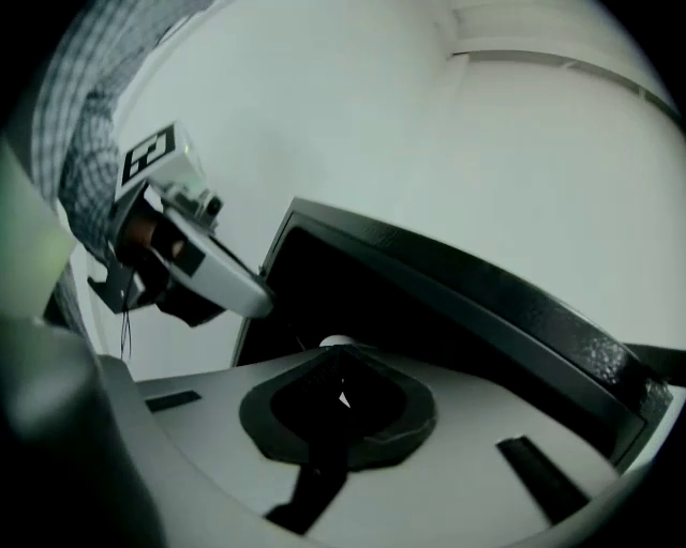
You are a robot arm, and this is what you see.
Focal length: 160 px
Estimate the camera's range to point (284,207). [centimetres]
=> Depth: 47.5 centimetres.
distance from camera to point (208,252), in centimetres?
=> Point (208,252) sits about 8.3 centimetres away.
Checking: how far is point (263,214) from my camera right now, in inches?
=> Close to 17.6 inches.
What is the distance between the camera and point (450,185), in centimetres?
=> Somewhere near 47.1 centimetres.
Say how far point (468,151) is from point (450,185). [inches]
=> The distance is about 7.0 inches.
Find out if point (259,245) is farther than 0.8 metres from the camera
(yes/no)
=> No
